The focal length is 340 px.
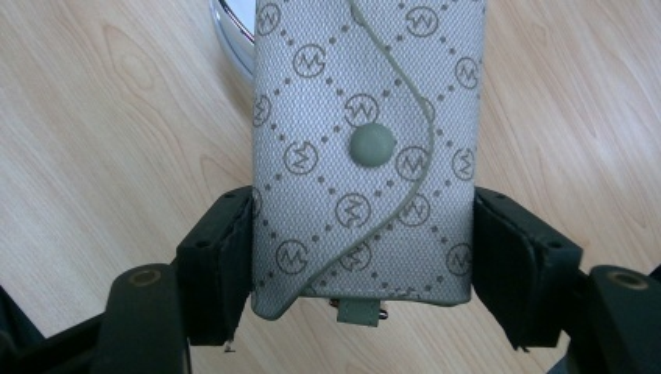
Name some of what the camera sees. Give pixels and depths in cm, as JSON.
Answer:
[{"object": "patterned fabric pouch", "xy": [367, 156], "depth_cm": 8.1}]

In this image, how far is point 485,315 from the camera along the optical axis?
0.874 ft

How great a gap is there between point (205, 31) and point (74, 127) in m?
0.10

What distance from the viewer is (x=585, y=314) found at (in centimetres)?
6.3

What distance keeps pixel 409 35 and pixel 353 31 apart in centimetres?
1.3

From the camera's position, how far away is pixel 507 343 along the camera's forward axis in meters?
0.27

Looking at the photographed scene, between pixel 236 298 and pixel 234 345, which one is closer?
pixel 236 298

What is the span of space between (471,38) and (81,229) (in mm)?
229

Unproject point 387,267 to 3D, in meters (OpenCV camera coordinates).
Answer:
(0.014, 0.020, 0.084)

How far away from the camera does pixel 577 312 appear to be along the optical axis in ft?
0.21

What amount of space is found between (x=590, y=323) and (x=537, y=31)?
29.5cm

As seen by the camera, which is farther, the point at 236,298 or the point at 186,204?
the point at 186,204

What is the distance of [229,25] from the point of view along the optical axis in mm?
210

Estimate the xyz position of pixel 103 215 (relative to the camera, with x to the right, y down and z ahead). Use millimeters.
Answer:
(-138, 18, 205)

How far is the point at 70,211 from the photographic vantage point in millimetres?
202

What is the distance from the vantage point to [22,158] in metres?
0.20

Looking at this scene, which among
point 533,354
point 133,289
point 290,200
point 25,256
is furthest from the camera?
point 533,354

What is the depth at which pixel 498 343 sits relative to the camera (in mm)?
269
